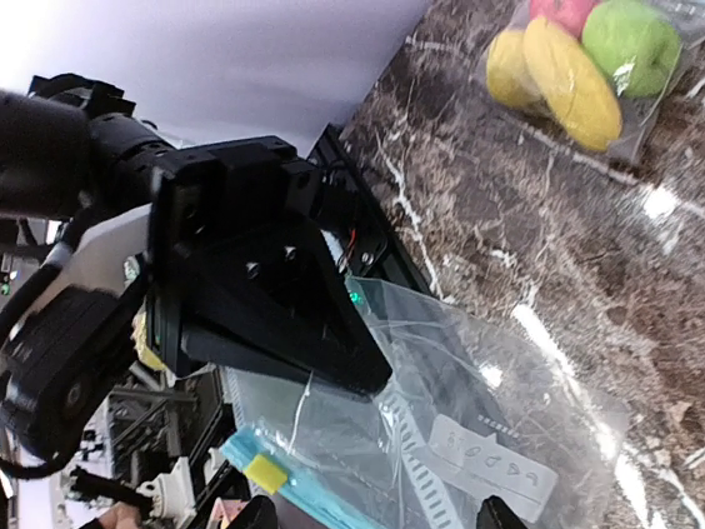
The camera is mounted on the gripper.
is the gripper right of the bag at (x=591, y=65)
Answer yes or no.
No.
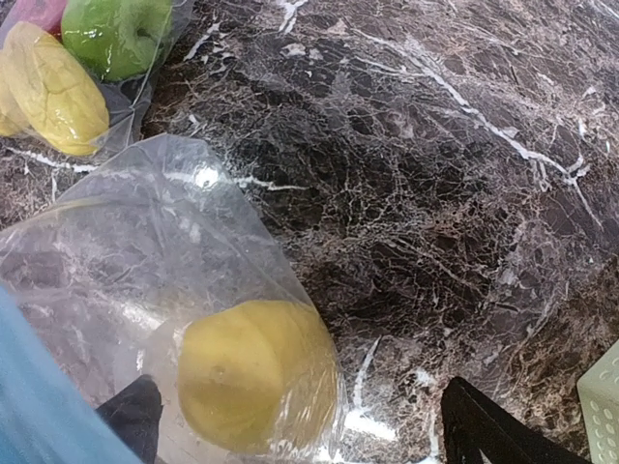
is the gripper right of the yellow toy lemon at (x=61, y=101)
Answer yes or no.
Yes.
